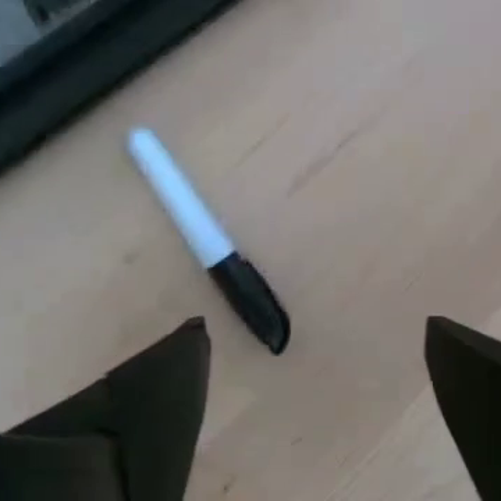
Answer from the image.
true width of the marker (centimetres): 1.2
the marker overall length (centimetres): 8.8
